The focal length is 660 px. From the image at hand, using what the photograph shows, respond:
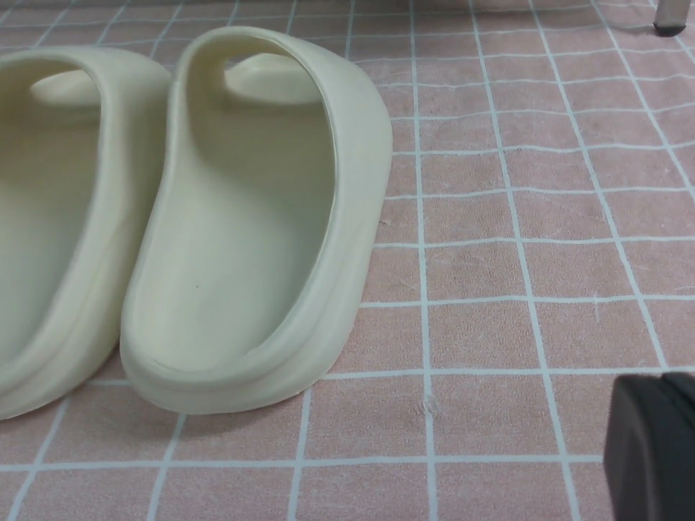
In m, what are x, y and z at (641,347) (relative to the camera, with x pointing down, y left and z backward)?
(0.037, -0.124, -0.269)

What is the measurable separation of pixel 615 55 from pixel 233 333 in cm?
34.5

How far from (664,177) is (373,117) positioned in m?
0.162

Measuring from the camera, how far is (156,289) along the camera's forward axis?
282mm

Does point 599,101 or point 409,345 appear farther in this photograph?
point 599,101

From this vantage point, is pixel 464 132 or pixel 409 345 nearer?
pixel 409 345

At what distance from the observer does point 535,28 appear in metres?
0.495

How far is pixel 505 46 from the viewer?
0.477m

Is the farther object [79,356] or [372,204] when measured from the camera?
[372,204]

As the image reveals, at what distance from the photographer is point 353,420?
0.841 ft

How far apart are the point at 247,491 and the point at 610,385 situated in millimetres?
148

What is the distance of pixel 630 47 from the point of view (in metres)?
0.460

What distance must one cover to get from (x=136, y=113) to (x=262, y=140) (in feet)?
0.230

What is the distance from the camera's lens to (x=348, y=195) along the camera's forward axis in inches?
11.63

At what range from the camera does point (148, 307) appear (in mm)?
275

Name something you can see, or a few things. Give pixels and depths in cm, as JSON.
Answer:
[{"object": "cream slides", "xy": [156, 225], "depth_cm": 29.5}]

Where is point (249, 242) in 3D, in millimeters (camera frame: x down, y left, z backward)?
(-9, 46, -313)

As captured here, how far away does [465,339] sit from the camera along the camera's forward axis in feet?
0.922
